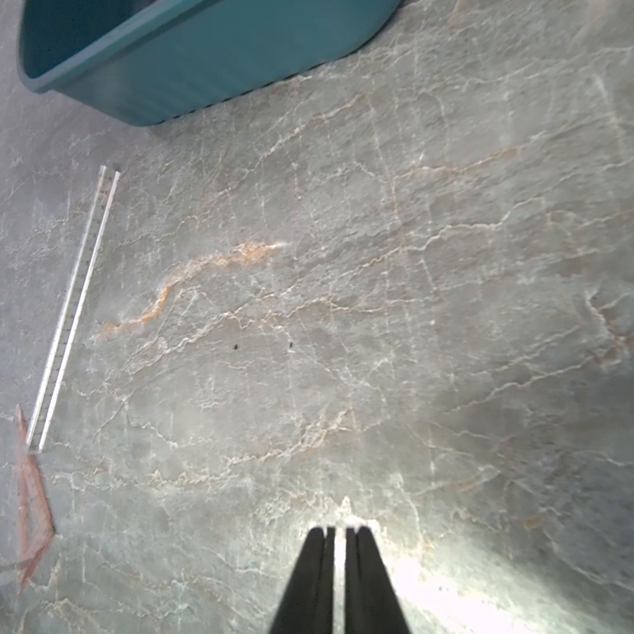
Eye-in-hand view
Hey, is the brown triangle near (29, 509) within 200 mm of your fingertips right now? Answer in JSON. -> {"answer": false}
